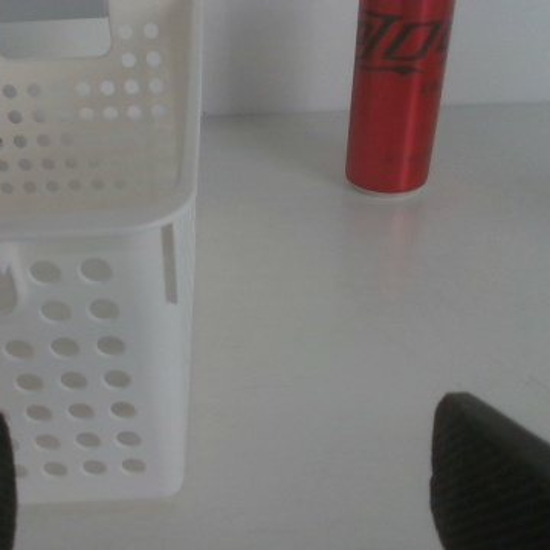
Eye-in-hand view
Q1. How far forward until the jaws are level with the red can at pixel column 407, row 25?
A1. 310 mm

Q2. Is the red can on the gripper's right or left side?
A2. Right

